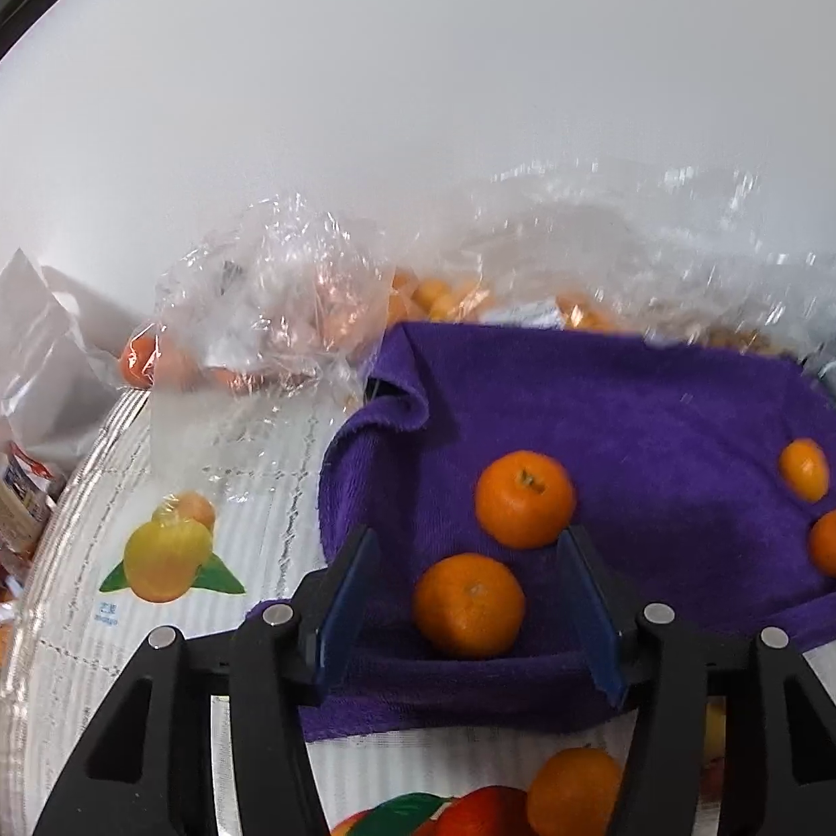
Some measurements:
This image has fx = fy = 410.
Q: how wide the large orange at [525, 495] is? Give it in cm. Format: JSON
A: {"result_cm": 4.2}
Q: Report the depth value at the large orange at [525, 495]. Give it in cm. Format: JSON
A: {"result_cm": 15.8}
Q: Roughly how far is the large orange at [525, 495] from the purple towel at [669, 440] in the actual scene? Give it in cm. Format: JSON
A: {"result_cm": 12.9}
